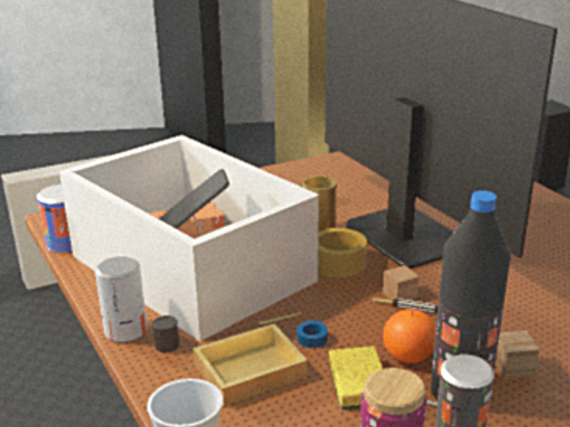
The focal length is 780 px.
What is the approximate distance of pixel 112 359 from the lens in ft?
3.911

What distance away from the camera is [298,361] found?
44.32 inches

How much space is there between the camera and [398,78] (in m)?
1.440

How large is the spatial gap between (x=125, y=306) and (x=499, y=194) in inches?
24.52

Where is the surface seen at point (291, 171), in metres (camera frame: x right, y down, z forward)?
(0.016, -0.098, 1.836)

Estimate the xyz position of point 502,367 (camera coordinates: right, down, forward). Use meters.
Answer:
(0.324, 0.229, 1.130)

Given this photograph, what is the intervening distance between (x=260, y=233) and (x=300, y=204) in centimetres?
9.2

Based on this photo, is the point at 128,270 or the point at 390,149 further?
the point at 390,149

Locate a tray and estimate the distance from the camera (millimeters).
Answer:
(250,364), 1169 millimeters

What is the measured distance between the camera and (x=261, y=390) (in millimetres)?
1110

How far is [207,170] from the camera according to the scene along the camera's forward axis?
1.511 m

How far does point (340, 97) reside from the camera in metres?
1.628

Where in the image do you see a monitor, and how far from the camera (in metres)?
(434,107), 1.366 metres

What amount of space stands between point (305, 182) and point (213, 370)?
51.7cm

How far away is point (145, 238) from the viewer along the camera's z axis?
1.255 meters

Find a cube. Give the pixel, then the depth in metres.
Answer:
(516, 354), 1.109 metres

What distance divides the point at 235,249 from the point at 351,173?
2.191 feet

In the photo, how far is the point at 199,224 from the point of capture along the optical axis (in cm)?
144.6
